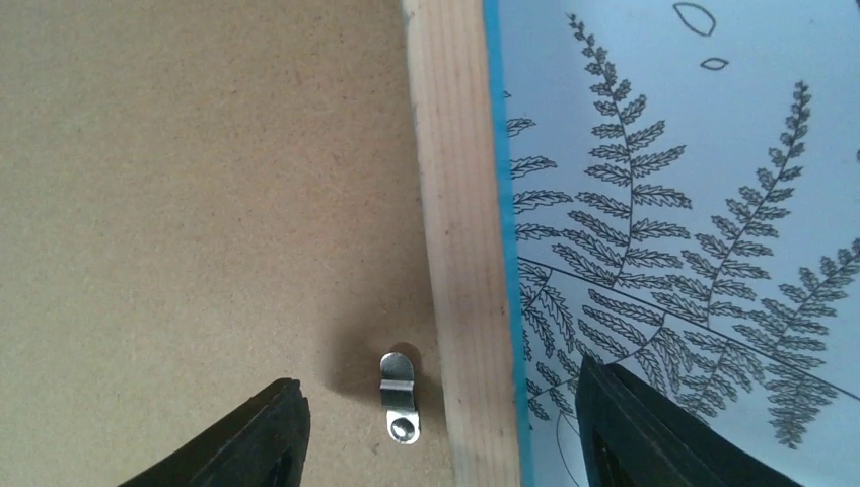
Input: What advance is still needed to bring the fingertips level with the small metal clip?
Output: 0.6 in in the pointing direction.
Input: Which way, and how far, should the hand shift sideways to be centered on the small metal clip?
Output: Best guess: 0.5 in to the left.
